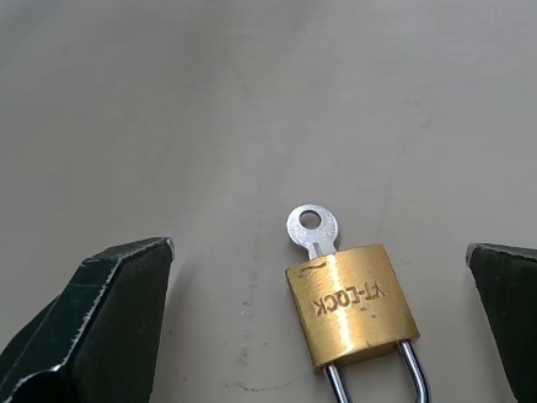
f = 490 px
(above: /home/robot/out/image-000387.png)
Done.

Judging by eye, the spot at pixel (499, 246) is 96 mm from the camera.
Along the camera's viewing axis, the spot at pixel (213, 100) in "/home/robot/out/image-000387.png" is 141 mm out.
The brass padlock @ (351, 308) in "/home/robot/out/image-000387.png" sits 97 mm from the camera.
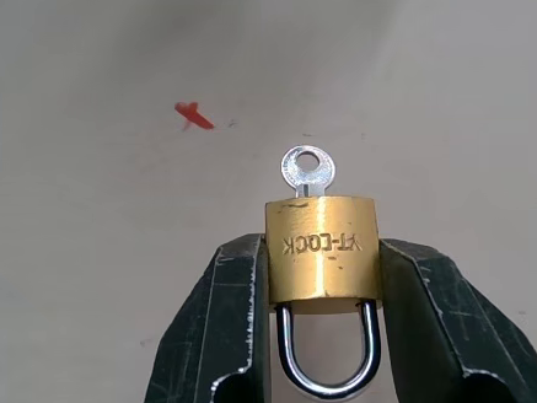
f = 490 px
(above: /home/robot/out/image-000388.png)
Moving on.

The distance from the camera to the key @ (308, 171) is 113 mm.
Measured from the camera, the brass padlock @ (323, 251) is 92 mm away.
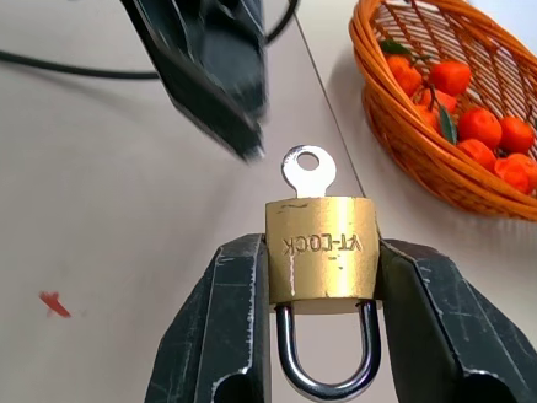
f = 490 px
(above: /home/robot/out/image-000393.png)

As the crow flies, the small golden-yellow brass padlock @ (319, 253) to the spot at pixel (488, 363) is 39 mm.
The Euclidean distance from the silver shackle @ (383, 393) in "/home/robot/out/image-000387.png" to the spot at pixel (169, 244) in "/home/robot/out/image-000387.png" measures 54 mm.
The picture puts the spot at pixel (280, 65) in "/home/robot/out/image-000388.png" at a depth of 178 mm.
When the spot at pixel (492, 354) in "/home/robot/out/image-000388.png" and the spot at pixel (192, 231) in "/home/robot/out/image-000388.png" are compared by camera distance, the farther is the spot at pixel (192, 231) in "/home/robot/out/image-000388.png".
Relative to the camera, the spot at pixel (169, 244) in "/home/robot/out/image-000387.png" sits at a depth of 103 mm.
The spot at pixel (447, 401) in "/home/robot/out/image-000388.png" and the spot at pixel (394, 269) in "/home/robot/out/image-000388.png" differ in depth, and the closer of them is the spot at pixel (447, 401) in "/home/robot/out/image-000388.png".
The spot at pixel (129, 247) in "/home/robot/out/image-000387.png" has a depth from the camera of 91 mm.
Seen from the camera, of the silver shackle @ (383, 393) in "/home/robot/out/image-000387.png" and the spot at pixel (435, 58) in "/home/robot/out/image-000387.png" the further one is the spot at pixel (435, 58) in "/home/robot/out/image-000387.png".
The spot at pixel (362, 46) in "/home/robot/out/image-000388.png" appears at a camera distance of 185 mm.
